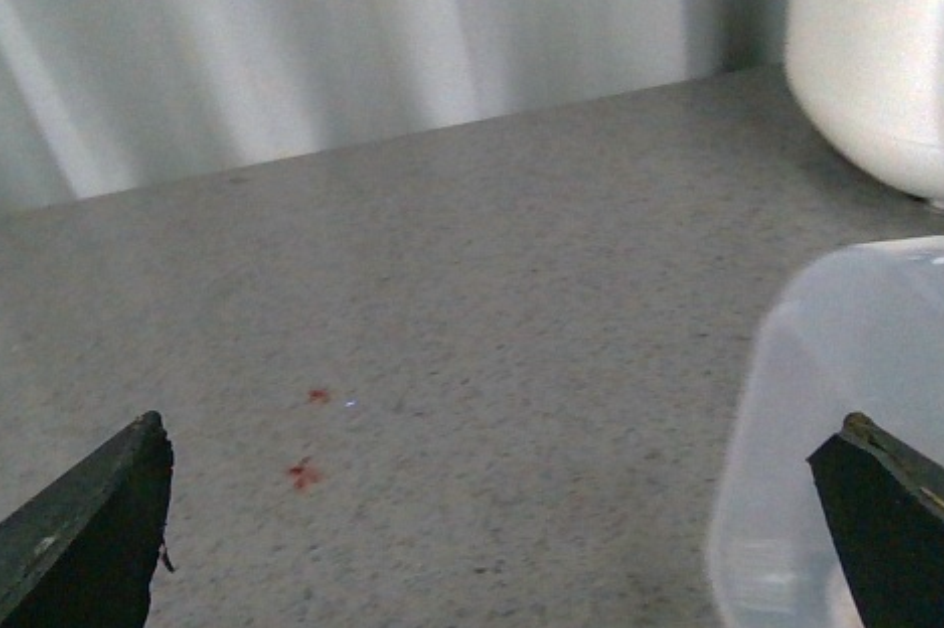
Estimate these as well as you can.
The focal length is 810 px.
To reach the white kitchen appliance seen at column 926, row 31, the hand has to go right.
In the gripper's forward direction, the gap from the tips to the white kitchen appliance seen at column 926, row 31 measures 252 millimetres.
